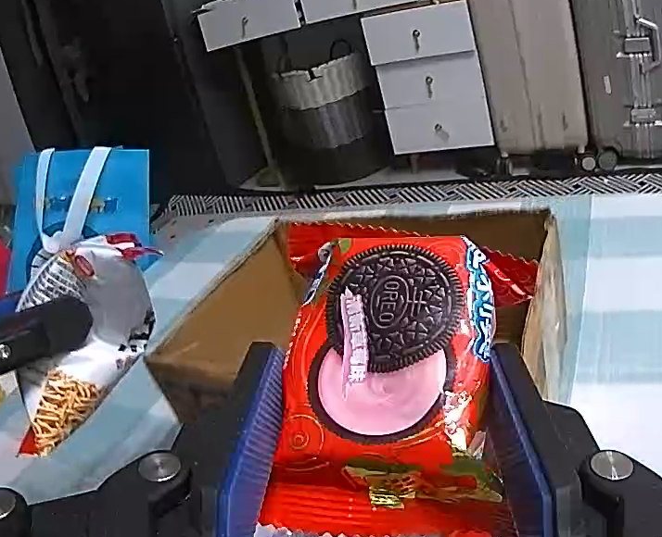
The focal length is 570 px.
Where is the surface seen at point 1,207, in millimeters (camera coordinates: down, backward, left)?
(-333, -3119, 2068)

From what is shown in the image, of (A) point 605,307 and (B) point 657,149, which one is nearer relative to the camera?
(A) point 605,307

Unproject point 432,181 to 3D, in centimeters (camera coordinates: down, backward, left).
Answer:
(-29.3, -188.2, -34.1)

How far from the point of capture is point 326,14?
1.760 meters

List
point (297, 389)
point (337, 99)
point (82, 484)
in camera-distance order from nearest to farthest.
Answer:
point (297, 389) → point (82, 484) → point (337, 99)

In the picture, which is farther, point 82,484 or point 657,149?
point 657,149

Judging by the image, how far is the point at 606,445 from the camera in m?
0.287

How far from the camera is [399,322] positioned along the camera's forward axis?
0.346 ft

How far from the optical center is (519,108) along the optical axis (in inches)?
64.87

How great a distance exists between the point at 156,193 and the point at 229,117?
58.1 centimetres

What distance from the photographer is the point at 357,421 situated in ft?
0.320

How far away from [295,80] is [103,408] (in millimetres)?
1684

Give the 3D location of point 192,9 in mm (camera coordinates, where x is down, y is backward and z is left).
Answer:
(-1036, -2101, 584)

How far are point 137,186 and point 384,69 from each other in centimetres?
129.9

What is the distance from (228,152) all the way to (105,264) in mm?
2157

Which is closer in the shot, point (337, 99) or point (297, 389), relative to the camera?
point (297, 389)

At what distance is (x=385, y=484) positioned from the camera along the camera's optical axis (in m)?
0.102

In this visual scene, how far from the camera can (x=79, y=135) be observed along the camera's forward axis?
2755 mm

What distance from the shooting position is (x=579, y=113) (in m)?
1.558

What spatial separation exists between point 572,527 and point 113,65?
2.656 m

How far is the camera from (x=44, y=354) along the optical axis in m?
0.199

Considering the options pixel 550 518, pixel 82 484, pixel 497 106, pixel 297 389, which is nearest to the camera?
pixel 550 518

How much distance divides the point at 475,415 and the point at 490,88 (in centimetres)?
173.4
